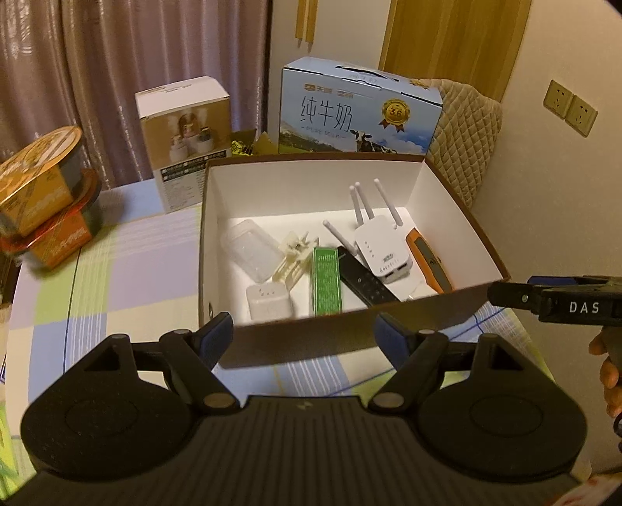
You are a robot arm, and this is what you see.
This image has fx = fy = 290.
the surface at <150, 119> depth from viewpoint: 30.8 cm
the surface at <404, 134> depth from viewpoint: 43.4 cm
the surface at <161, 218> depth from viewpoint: 43.8 cm
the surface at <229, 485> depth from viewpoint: 3.7 cm
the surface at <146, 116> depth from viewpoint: 30.4 cm
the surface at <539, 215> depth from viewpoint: 64.5 cm
